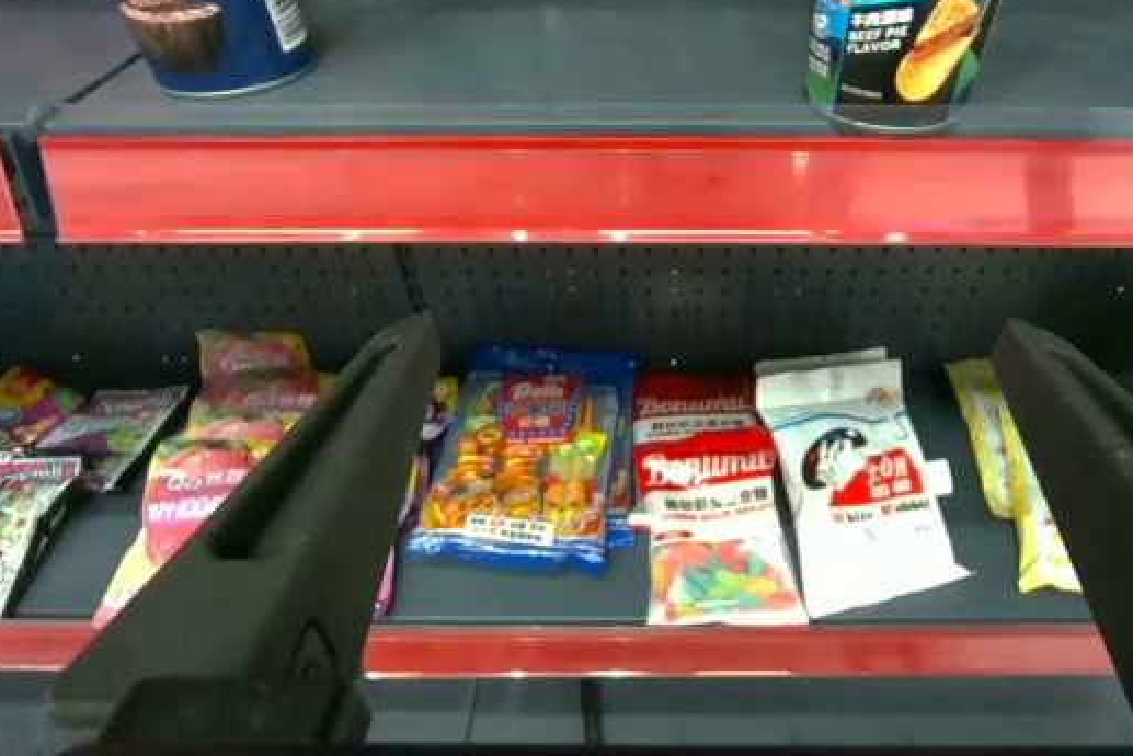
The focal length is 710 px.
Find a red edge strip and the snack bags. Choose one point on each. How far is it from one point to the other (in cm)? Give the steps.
Red edge strip: at (623, 187), depth ~ 27.0 cm
Snack bags: at (713, 513), depth ~ 58.6 cm
Offset in the image plane ~ 19.4 cm
Depth offset = 58.6 - 27.0 = 31.6 cm
Total distance = sqrt(offset in the image plane**2 + depth offset**2) = sqrt(19.4**2 + 31.6**2) = 37.1 cm
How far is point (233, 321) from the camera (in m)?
0.71
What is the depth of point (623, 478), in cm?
62.5
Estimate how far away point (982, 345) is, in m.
0.72
